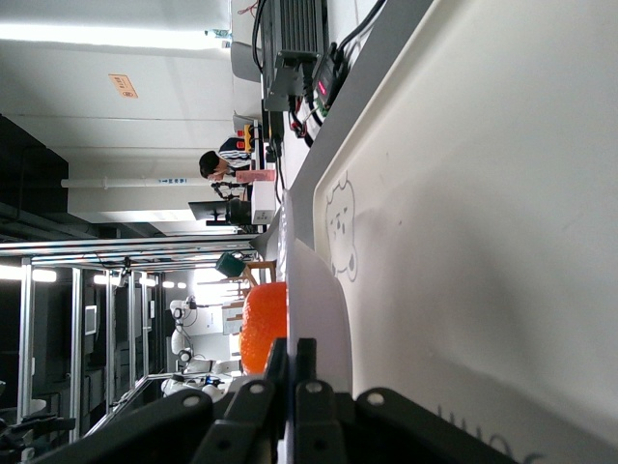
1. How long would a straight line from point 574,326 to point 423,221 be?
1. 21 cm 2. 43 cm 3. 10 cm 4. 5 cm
3
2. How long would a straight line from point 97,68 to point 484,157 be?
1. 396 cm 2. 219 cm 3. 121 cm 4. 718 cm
1
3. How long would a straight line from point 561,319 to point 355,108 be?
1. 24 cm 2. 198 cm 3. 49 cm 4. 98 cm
1
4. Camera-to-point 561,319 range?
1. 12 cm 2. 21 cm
1
